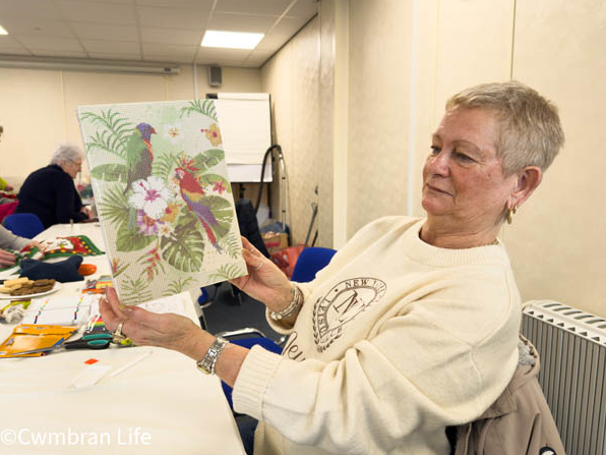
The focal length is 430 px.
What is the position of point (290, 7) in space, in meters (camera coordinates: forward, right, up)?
(4.15, -0.12, 2.13)

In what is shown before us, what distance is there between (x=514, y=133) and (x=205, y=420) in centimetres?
92

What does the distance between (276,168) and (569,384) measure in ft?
16.8

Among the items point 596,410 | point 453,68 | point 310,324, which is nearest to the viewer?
point 310,324

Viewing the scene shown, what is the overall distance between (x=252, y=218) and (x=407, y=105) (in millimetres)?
1530

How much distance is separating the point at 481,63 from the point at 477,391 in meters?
1.91

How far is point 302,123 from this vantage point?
5.00 meters

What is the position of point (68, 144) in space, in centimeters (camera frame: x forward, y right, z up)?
(372, -204, 73)

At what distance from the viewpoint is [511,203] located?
0.97 m

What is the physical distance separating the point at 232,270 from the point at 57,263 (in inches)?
57.1

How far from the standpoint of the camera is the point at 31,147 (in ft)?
20.2

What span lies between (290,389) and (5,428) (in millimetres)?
682

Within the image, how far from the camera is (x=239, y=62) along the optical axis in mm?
6405

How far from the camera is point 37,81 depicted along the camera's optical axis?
606 cm

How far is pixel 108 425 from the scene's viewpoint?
38.0 inches

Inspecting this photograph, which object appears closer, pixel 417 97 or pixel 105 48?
pixel 417 97

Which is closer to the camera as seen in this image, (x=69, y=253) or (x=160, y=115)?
(x=160, y=115)

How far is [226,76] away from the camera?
667 cm

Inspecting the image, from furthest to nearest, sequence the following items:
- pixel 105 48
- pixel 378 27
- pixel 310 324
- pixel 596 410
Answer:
pixel 105 48 > pixel 378 27 > pixel 596 410 > pixel 310 324

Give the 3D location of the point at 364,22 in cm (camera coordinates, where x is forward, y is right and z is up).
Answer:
(347, 50, 165)

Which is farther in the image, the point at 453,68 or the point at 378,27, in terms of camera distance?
the point at 378,27

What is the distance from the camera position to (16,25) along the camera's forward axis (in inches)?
179

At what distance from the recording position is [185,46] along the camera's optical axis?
5.45 metres
